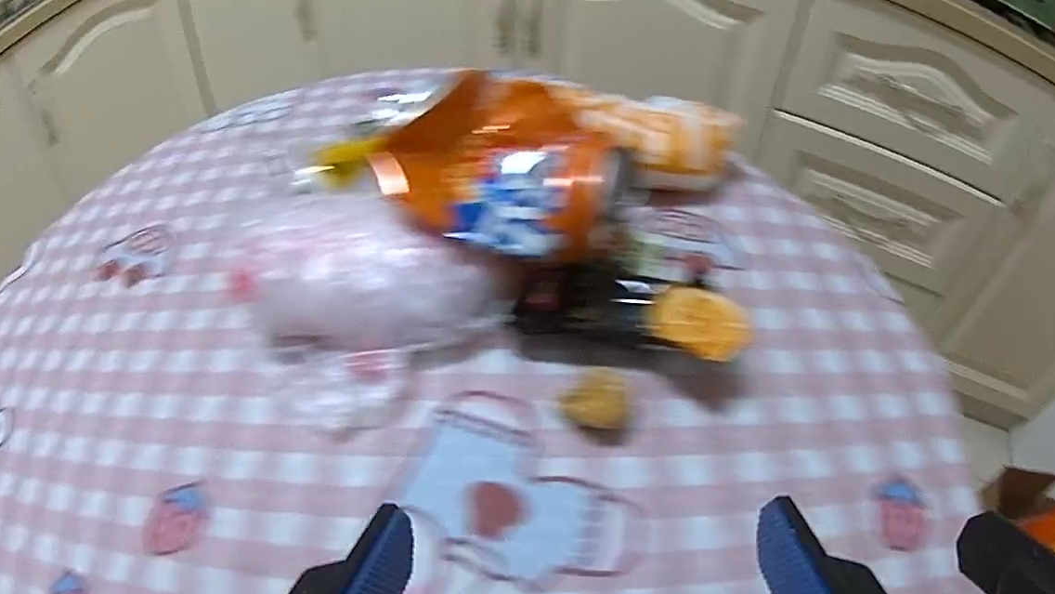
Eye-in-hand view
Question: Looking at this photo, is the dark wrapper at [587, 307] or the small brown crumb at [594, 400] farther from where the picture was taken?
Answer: dark wrapper

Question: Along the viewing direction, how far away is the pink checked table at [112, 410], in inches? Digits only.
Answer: 7.5

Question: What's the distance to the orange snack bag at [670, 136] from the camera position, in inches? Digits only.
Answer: 10.6

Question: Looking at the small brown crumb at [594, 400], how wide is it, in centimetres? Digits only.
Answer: 2.6

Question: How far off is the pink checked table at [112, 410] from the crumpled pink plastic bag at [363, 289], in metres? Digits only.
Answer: 0.138

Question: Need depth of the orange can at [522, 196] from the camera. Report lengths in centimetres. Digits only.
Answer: 20.8

